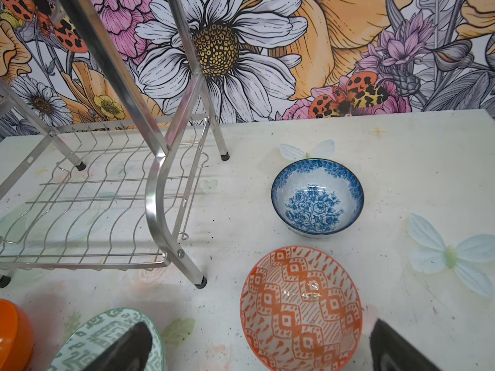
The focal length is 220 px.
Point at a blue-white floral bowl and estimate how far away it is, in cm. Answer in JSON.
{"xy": [317, 189], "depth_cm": 34.4}
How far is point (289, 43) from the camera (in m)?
0.390
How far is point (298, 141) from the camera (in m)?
0.435
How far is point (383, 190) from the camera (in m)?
0.350
